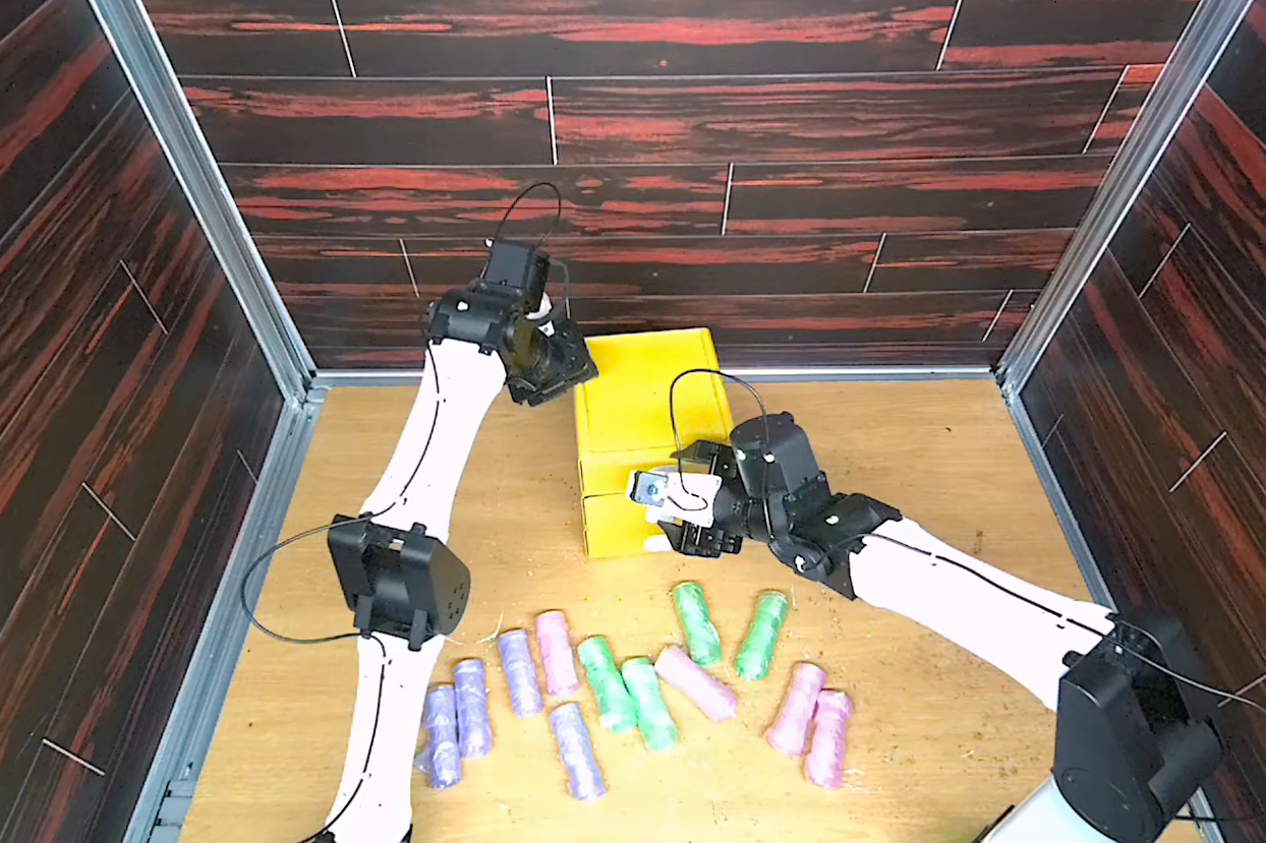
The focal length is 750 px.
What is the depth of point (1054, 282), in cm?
109.2
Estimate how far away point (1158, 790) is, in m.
0.454
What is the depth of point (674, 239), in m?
1.049
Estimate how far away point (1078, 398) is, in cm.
108.9
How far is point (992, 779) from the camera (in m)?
0.840
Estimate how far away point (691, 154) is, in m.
0.944
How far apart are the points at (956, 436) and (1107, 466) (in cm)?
20.2
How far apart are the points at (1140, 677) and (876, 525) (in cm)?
20.1
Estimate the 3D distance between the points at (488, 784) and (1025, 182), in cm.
101.2
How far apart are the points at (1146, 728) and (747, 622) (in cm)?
53.8
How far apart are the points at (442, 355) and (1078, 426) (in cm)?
94.1
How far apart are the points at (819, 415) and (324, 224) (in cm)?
78.6
